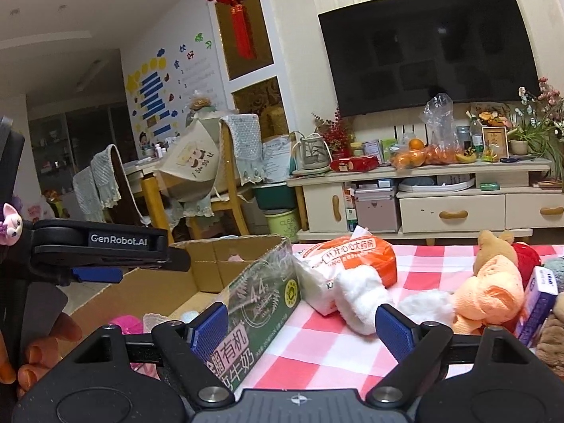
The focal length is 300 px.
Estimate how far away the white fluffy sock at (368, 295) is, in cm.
33.5
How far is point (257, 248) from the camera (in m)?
0.42
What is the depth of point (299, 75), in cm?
162.4
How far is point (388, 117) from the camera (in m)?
1.49
